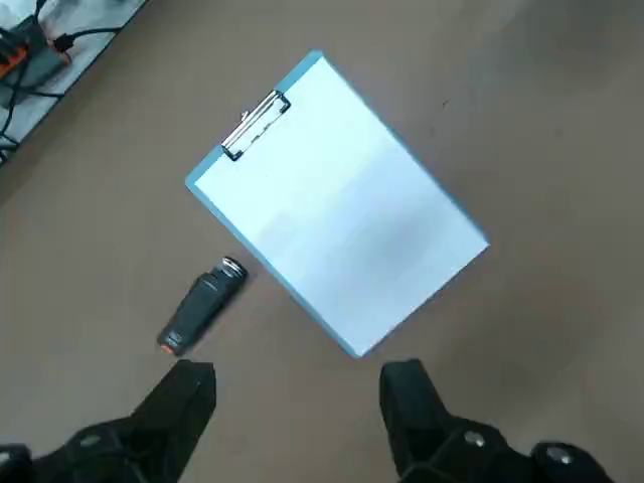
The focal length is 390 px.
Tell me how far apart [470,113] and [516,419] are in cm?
39.0

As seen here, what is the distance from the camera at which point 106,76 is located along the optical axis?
0.46 m

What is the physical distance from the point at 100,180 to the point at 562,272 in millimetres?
576

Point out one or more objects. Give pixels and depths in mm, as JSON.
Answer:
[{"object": "stapler", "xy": [204, 308], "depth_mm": 417}]

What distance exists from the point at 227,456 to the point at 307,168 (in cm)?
39.5

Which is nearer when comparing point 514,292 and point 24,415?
point 514,292

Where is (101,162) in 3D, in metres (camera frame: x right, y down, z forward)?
(-0.272, -0.101, 0.469)

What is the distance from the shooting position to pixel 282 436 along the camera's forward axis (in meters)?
0.51

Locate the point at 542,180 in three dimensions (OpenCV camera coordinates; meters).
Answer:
(0.257, -0.077, 0.456)

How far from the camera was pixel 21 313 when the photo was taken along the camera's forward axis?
1.639 feet

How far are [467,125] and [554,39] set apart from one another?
13.3 centimetres

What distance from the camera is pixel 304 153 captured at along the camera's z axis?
0.46 m

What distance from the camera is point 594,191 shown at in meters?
0.46

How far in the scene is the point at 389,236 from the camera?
18.50 inches

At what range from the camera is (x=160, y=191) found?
0.47 m

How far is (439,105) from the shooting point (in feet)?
1.47

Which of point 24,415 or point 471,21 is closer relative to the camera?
point 471,21

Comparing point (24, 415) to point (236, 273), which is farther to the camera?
point (24, 415)
